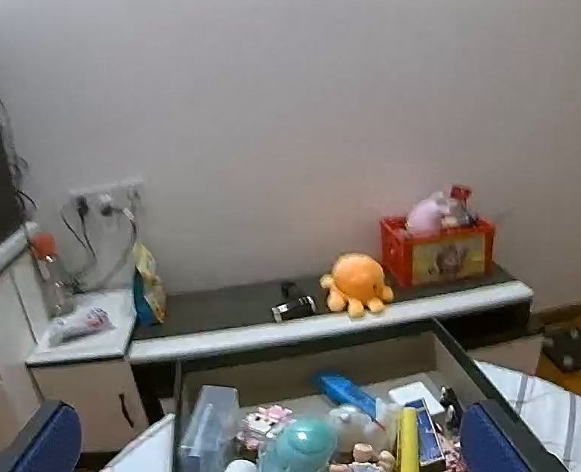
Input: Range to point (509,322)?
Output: roughly 126 cm
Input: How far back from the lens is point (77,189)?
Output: roughly 132 cm
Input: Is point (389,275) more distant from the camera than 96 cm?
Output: yes
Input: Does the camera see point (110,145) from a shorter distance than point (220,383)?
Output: no
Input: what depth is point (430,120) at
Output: roughly 142 cm
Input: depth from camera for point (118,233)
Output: roughly 136 cm
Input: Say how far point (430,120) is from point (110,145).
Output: roughly 101 cm
